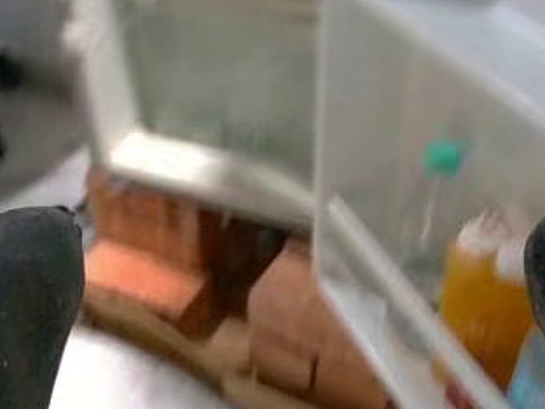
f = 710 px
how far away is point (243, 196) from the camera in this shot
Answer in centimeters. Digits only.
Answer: 93.8
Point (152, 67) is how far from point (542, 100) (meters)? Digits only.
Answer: 0.677
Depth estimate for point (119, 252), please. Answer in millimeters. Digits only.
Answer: 1105
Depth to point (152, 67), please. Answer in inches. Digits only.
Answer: 38.6
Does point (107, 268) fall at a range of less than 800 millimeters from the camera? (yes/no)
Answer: No.
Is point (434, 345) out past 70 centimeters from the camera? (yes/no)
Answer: No.
